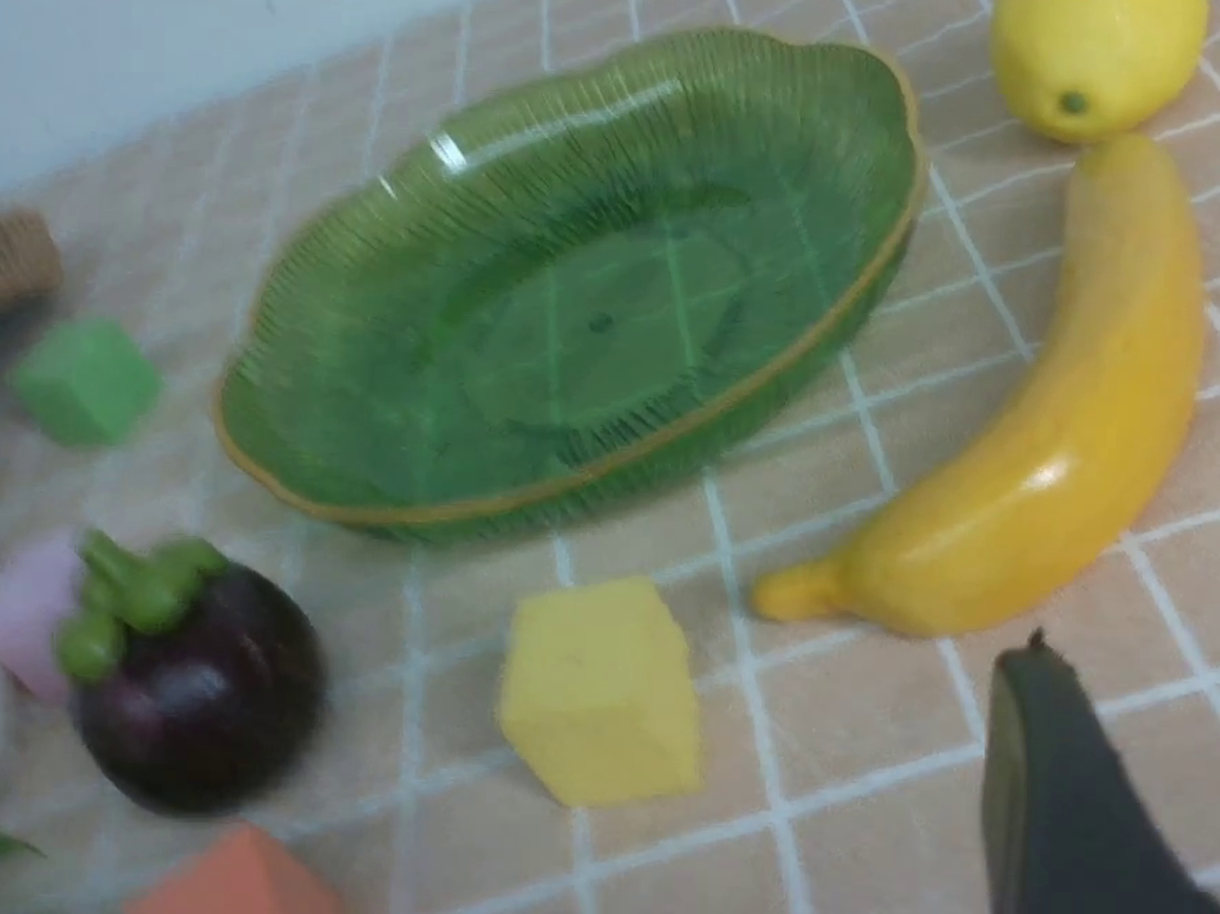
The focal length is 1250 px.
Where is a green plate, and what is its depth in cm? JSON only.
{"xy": [557, 309], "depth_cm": 45.7}
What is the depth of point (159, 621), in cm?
31.7
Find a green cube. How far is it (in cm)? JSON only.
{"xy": [82, 378], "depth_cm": 49.8}
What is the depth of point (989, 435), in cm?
29.1
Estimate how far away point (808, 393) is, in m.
0.374
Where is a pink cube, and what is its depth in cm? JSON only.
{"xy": [33, 604], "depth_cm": 38.8}
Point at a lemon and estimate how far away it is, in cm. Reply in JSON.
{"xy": [1098, 11], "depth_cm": 37.0}
